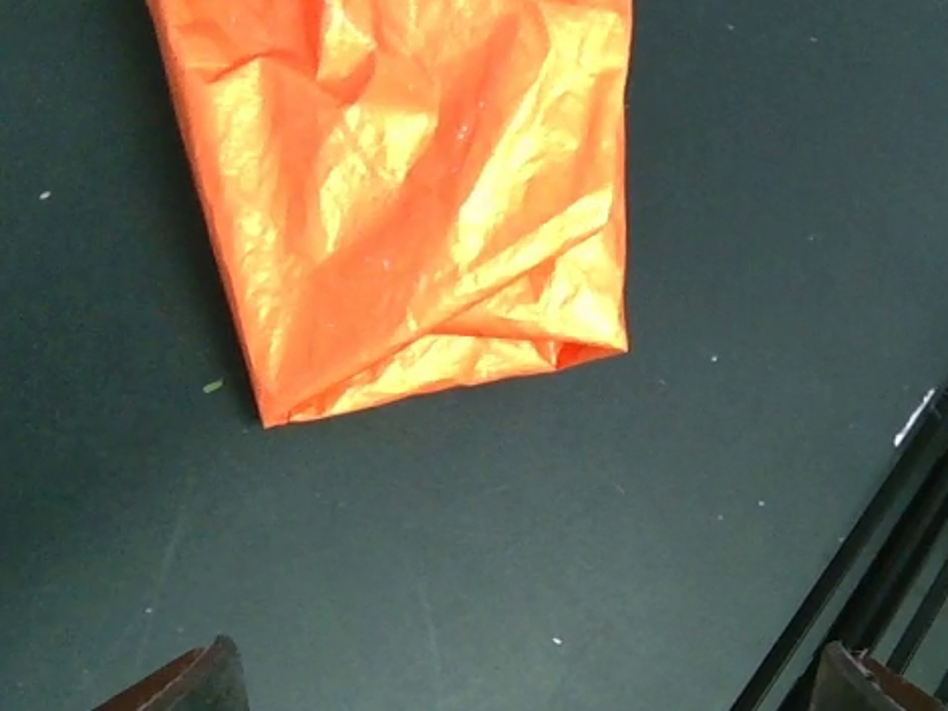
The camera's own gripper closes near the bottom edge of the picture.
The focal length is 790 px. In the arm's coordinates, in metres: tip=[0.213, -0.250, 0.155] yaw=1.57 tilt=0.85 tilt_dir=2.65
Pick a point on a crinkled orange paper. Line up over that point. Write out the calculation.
Crinkled orange paper: pixel (399, 99)
Spot straight below the gripper: (290, 665)
Gap right in the picture ~ 0.005 m
Gap up in the picture ~ 0.148 m
Picture right, in the arm's axes = (cos(yaw), sin(yaw)) = (cos(1.57), sin(1.57)) = (0.001, 1.000)
Picture up, in the arm's axes = (-sin(yaw), cos(yaw)) = (-1.000, 0.001)
Move = gap right * picture right + gap up * picture up = 0.005 * (0.001, 1.000) + 0.148 * (-1.000, 0.001) = (-0.148, 0.005) m
Target = tip + move = (0.213, -0.250) + (-0.148, 0.005) = (0.065, -0.245) m
Distance to move = sqrt((-0.148)**2 + 0.005**2) = 0.148 m
Already lined up (within 0.02 m)? 0.148 >= 0.02, so no
